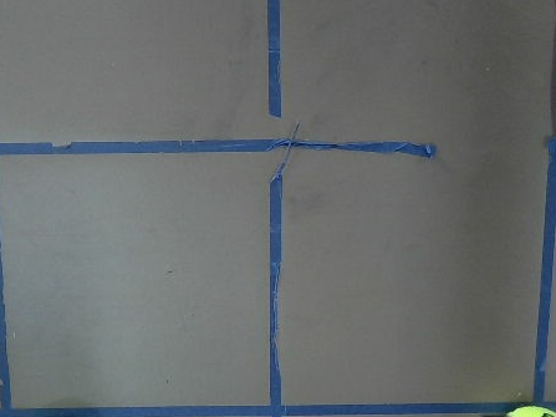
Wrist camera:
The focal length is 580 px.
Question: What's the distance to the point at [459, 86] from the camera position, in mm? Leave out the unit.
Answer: 496

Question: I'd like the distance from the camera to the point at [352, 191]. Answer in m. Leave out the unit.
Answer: 0.504

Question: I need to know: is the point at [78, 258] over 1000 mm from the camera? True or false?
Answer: false

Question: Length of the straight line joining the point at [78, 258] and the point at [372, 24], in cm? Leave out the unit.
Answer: 32.0

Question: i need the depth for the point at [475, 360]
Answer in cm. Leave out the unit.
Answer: 52.9

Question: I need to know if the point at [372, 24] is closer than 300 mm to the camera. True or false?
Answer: false

